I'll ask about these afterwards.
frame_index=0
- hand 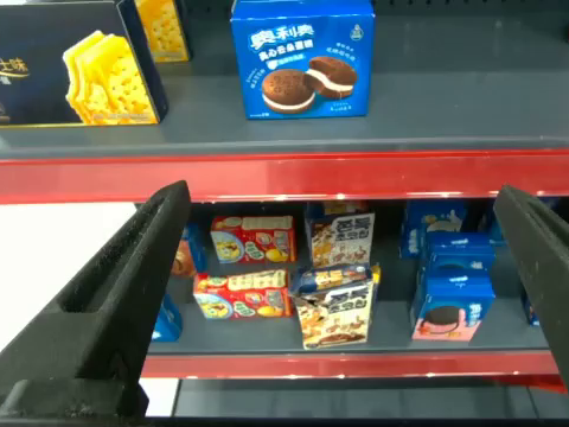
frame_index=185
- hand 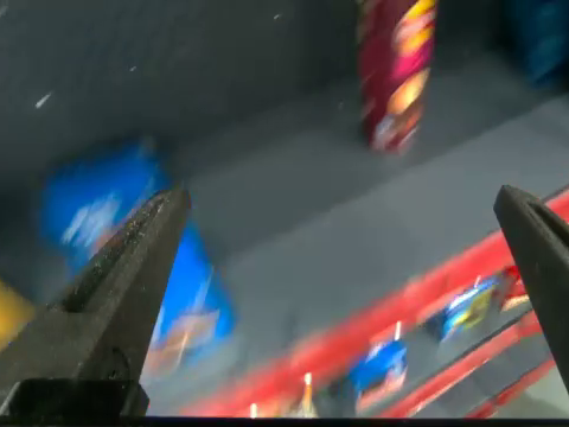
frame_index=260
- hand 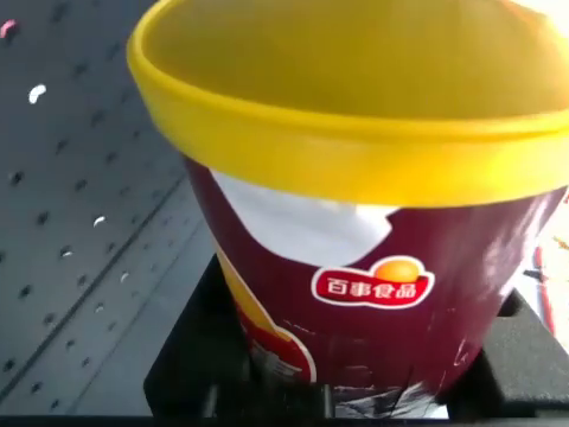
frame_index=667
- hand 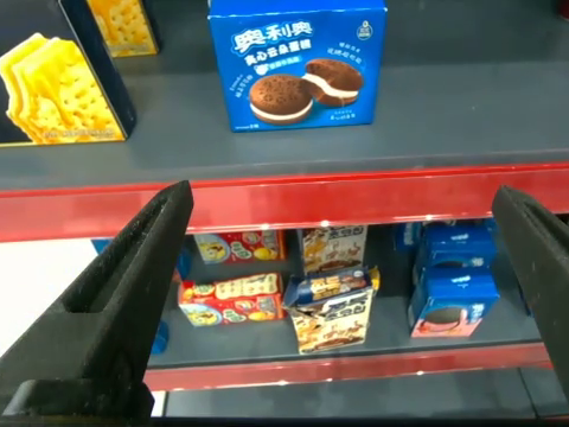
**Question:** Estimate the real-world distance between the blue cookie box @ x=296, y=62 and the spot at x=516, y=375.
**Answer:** 91.4 centimeters

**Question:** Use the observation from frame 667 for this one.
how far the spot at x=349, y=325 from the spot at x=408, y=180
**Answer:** 31.7 centimeters

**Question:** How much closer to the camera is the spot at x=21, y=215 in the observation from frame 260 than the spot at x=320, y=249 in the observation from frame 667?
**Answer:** 44.6 centimeters

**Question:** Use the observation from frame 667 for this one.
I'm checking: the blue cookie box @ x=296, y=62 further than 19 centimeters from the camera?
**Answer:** yes

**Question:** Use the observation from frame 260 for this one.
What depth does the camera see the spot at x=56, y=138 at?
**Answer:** 14.3 centimeters

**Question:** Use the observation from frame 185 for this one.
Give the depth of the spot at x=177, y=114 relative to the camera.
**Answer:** 42.4 centimeters

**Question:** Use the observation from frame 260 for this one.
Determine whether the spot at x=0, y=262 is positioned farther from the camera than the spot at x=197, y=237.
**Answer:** no

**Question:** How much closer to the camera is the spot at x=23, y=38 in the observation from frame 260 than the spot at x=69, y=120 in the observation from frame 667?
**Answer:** 14.9 centimeters

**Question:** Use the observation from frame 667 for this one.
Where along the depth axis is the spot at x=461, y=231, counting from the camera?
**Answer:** 53.0 centimeters

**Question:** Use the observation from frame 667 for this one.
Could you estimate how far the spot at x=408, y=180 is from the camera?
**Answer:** 25.4 centimeters

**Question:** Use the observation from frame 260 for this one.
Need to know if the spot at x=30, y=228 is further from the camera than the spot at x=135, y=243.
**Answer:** no

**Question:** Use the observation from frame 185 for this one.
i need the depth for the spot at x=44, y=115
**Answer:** 36.8 centimeters

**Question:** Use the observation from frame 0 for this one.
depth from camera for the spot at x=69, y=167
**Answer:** 32.4 centimeters

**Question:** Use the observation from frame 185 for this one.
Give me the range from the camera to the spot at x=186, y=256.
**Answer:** 28.4 centimeters

